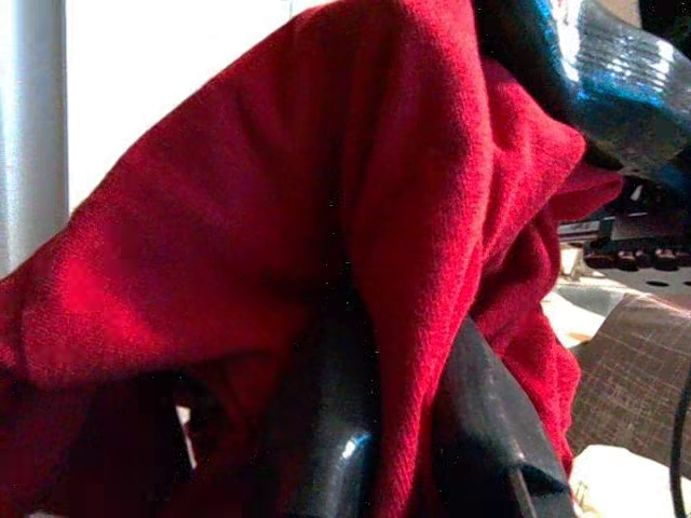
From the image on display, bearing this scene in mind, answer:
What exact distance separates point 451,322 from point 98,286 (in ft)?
0.192

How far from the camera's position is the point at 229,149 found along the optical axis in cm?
7.9

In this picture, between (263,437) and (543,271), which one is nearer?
(263,437)

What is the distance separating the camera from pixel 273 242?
0.268ft

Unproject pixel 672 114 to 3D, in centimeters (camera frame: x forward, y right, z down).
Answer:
(8.2, 6.0, -2.7)

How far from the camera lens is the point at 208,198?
0.260 ft

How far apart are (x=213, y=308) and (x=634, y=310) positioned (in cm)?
86.9

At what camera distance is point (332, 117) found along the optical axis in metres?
0.077

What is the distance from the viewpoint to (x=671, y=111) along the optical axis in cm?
8.2

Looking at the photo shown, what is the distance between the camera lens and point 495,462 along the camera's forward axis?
5.5cm

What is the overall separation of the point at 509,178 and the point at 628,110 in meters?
0.033

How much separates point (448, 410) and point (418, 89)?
0.044 metres

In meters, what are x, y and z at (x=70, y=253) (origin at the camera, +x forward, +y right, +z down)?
(0.074, -0.047, -0.001)

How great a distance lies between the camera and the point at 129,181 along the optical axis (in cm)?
7.8

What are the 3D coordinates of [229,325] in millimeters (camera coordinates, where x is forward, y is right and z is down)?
(79, -22, 12)

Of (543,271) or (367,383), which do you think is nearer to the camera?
(367,383)

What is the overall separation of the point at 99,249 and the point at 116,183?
0.012 m

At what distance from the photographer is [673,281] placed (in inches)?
4.73

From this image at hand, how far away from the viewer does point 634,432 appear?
66.1 cm
